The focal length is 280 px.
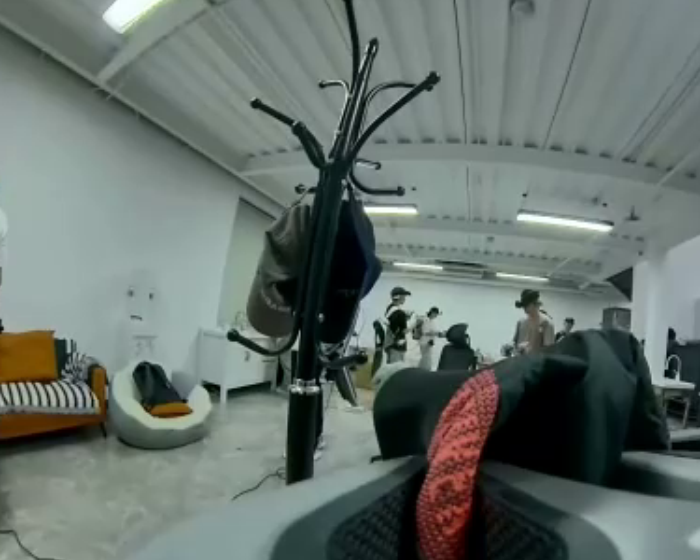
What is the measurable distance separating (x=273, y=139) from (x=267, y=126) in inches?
9.03

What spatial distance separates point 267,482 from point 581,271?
488.3 centimetres

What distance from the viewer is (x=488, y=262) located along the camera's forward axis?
4.181 m

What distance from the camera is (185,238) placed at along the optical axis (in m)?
3.230

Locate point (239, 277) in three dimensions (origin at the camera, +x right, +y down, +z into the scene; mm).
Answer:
(-1565, -57, 4112)

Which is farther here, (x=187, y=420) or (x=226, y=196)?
(x=226, y=196)

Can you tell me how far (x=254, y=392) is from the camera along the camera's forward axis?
12.460 ft

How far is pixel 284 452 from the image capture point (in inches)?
83.13

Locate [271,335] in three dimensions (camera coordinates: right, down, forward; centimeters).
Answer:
(-16.8, 11.3, 60.6)

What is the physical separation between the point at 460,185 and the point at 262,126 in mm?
2343

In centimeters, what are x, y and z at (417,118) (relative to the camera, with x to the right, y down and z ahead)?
(53.4, -148.3, 238.3)

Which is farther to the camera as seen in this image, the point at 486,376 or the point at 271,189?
the point at 271,189

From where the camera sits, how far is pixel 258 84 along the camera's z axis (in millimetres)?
2318

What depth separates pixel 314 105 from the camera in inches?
99.07

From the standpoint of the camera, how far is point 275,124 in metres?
2.871

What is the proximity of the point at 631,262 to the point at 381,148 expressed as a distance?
4159mm

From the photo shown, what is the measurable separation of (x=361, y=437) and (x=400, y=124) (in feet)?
9.982

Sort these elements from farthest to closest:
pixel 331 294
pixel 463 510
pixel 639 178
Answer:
pixel 639 178 > pixel 331 294 > pixel 463 510

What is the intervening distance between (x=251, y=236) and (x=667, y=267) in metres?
6.172

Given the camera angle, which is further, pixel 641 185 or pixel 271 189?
pixel 271 189

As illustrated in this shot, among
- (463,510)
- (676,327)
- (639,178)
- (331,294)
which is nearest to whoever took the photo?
(463,510)

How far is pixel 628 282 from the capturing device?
313.6cm

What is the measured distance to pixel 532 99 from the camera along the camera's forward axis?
5.656ft
